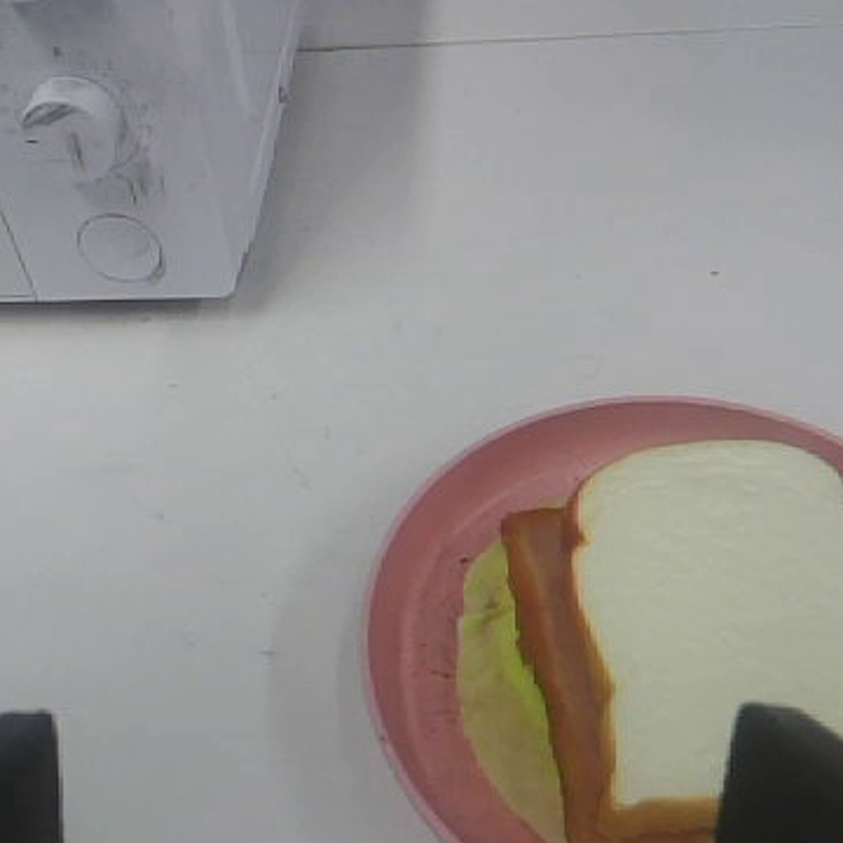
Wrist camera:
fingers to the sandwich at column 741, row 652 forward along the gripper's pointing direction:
20.2 cm
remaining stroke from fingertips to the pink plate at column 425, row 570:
28.3 cm
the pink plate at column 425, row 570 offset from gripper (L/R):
right 1.9 cm
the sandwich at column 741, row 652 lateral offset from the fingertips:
right 10.8 cm
